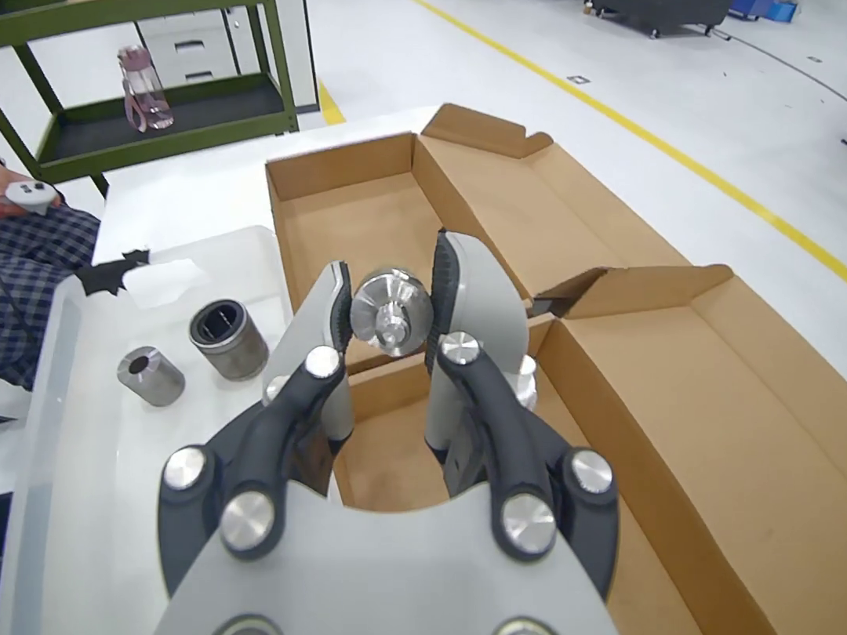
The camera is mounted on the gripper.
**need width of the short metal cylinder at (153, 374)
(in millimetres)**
The real-world width of the short metal cylinder at (153, 374) is close to 38 millimetres.

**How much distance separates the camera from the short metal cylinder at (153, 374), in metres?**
Measured from the camera, the short metal cylinder at (153, 374) is 0.324 metres away.

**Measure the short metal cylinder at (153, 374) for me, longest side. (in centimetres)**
Tip to tip, the short metal cylinder at (153, 374) measures about 6.1 centimetres.

